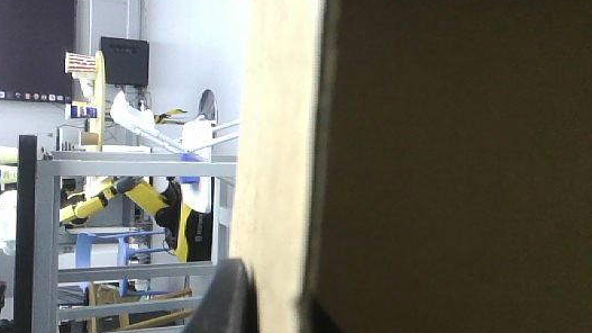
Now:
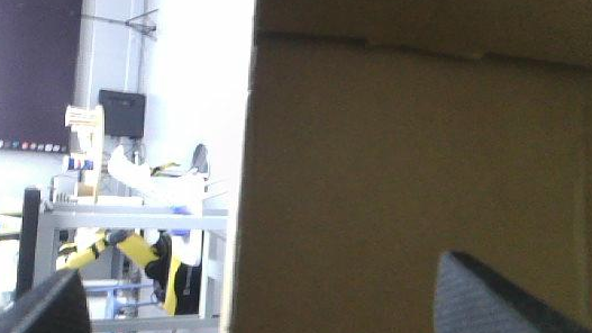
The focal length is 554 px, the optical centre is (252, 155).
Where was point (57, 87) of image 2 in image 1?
[57, 35]
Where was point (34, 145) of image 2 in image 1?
[37, 95]
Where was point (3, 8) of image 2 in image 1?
out of view
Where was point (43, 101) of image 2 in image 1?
[43, 51]
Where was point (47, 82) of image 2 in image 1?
[46, 31]
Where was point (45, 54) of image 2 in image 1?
[42, 1]
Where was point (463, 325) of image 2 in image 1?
on the gripper
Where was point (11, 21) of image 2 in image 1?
out of view
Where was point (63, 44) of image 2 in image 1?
out of view
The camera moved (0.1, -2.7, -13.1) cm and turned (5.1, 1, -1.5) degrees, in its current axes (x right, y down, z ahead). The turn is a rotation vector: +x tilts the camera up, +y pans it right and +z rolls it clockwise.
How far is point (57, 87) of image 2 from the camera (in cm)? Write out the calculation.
Match in image 1: (57, 35)
Lens distortion: small
Corrected for the turn = (57, 35) rotated by (-5.1, -1, 1.5) degrees = (52, 80)
Disparity in y = 80 − 87 = -7 px, too small to triangulate
Depth ≈ 430.5 cm
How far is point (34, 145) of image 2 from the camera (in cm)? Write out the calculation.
Match in image 1: (37, 95)
Lens distortion: small
Corrected for the turn = (37, 95) rotated by (-5.1, -1, 1.5) degrees = (28, 139)
Disparity in x = 28 − 34 = -6 px, too small to triangulate
Depth ≈ 421.5 cm
